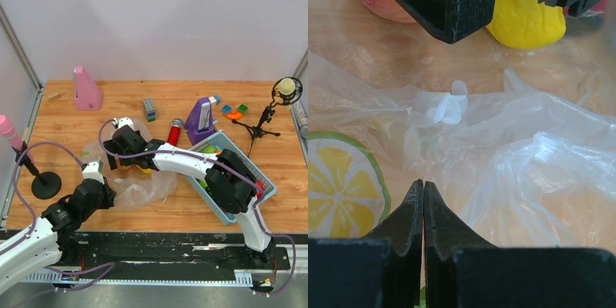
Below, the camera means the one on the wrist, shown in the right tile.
The left/right displacement of the yellow banana near (527, 23) relative to the tool tip is 7.5 centimetres to the right.
Along the tool axis, the yellow banana near (527, 23) sits beyond the tool tip by 12.2 centimetres.
